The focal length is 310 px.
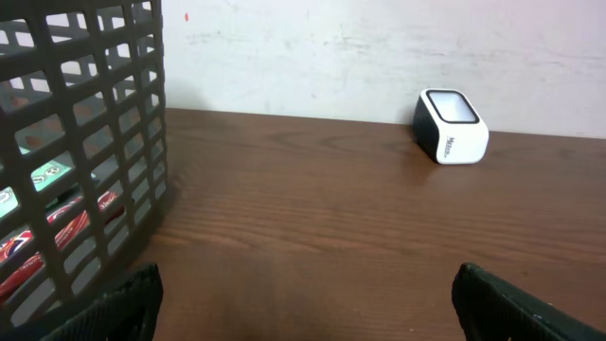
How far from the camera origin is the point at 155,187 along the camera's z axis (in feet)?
0.981

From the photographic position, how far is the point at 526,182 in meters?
0.472

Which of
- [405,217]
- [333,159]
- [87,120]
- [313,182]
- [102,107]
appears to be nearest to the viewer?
[87,120]

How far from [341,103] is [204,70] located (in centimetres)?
26.6

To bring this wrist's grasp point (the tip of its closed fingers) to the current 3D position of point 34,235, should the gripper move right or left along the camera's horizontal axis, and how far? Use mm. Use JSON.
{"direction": "left", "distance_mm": 144}

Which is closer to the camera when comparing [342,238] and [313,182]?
[342,238]

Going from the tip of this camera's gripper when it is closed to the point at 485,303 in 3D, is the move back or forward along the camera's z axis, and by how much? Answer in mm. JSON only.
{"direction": "back", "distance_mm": 18}

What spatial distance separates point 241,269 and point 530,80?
2.013ft

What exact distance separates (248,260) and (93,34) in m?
0.222

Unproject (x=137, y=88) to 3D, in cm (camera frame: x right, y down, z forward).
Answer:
(-12.6, -6.2, 23.0)

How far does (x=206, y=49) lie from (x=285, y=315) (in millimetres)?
477

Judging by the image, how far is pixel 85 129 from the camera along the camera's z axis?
0.600 feet

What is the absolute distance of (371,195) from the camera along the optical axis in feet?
1.352

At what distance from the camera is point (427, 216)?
384 mm

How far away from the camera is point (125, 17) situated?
200 mm

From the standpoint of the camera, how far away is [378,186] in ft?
1.419

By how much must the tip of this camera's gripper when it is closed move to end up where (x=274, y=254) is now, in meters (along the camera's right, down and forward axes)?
(-0.031, 0.052, 0.219)

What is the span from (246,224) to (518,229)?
1.083 ft

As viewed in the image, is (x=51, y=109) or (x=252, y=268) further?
(x=252, y=268)

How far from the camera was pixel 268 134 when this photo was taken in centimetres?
54.2

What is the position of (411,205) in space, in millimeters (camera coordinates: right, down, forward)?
(138, 45, 400)

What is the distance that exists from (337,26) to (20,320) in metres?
0.525

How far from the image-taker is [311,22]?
0.520 metres

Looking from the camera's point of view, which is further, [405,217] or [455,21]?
[455,21]

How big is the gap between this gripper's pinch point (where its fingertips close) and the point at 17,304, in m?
0.168

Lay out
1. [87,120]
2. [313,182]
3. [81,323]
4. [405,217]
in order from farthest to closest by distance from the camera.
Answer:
[313,182] > [405,217] > [87,120] > [81,323]

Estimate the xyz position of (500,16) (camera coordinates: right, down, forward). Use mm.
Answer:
(326, -258, 508)
